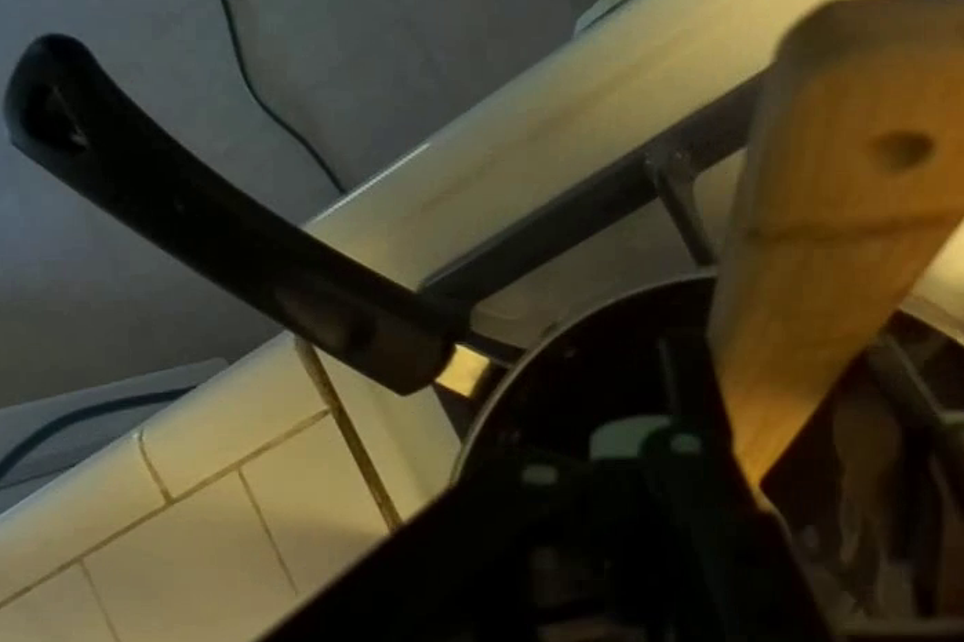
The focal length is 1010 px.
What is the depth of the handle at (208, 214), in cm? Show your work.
Physical size ≈ 15.3 cm
Opposite edges: (14, 70), (432, 381)
Apparent size = sqrt((432 - 14)^2 + (381 - 70)^2) = 521 px
Distance = focal length * physical size / apparent size = 1010 * 15.3 / 521 = 29.7 cm
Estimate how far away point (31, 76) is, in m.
0.292
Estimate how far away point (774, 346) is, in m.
0.147
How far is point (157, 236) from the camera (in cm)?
28.2
